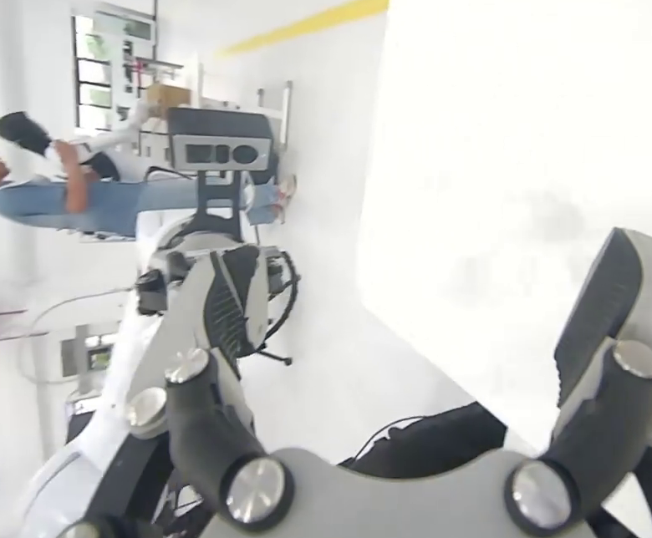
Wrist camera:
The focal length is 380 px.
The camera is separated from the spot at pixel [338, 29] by 6.5 feet.
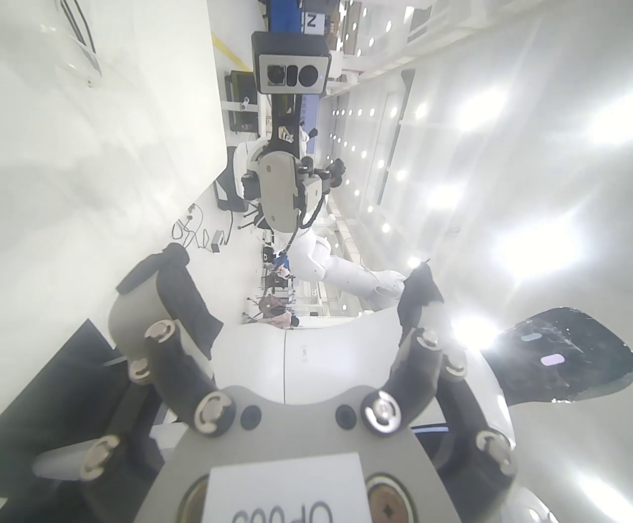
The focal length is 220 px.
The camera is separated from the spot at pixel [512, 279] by 11.0 feet.
